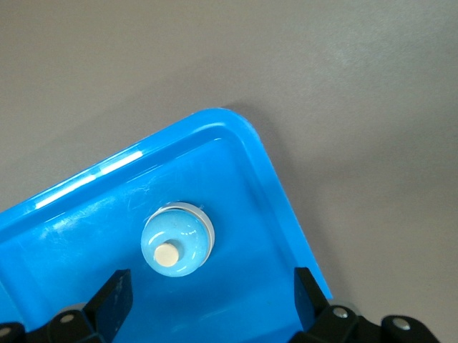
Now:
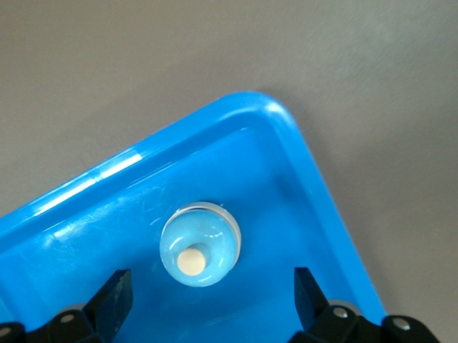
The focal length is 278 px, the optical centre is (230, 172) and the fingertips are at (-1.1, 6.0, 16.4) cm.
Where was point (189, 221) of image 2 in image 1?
[168, 219]
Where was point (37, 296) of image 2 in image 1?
[34, 283]
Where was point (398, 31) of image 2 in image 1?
[354, 56]
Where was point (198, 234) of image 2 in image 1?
[174, 231]
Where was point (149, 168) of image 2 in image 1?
[134, 171]
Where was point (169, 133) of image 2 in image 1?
[151, 142]
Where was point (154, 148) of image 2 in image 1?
[139, 154]
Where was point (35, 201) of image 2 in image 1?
[33, 198]
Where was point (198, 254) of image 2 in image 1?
[172, 248]
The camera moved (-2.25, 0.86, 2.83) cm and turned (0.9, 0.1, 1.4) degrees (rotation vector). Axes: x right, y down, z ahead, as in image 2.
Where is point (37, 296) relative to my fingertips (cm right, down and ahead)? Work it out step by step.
In image 1: (34, 283)
Lens distortion: small
With the camera's turn undone = (34, 283) rotated by (-0.9, -0.1, -1.4) degrees = (35, 293)
Parallax in y = 293 - 296 = -3 px, too small to triangulate
Estimated depth ~ 25.4 cm
Right of the camera ~ -17.9 cm
Down from the camera ~ 11.5 cm
From the fingertips = (right, down, depth) - fingertips = (-17.9, 11.5, 25.4) - (-1.1, 6.0, 16.4) = (-16.8, 5.5, 9.0) cm
Would the fingertips close on that exact spot? no
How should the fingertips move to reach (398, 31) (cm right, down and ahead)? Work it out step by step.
In image 1: (354, 56)
Lens distortion: small
With the camera's turn undone = (354, 56) rotated by (-0.9, -0.1, -1.4) degrees = (350, 58)
Parallax in x = 350 - 398 = -48 px
Pixels from centre = 350 - 230 = 120 px
Depth = (focal length * move right - pixels from centre * move ahead) / parallax = (278 * (-2.25) - 120 * 2.83) / (-48) = (-625.5 - 339.6) / (-48) = -965.1 / (-48) = 20.1 cm
Right of the camera ~ 12.3 cm
Down from the camera ~ -10.4 cm
From the fingertips = (right, down, depth) - fingertips = (12.3, -10.4, 20.1) - (-1.1, 6.0, 16.4) = (13.4, -16.4, 3.7) cm
Would the fingertips close on that exact spot? no
